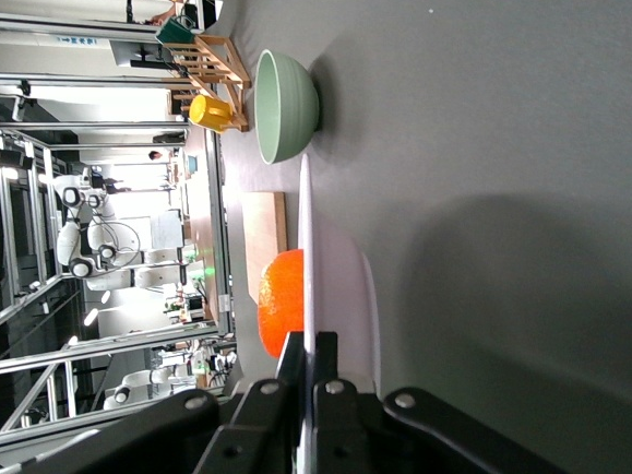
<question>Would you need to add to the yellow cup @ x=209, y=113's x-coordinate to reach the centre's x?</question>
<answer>Yes.</answer>
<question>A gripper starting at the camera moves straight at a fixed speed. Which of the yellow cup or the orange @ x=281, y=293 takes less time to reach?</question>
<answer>The orange.</answer>
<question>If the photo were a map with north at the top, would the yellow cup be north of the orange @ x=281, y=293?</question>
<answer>Yes.</answer>
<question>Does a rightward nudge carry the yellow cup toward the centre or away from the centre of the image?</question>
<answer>Toward the centre.</answer>
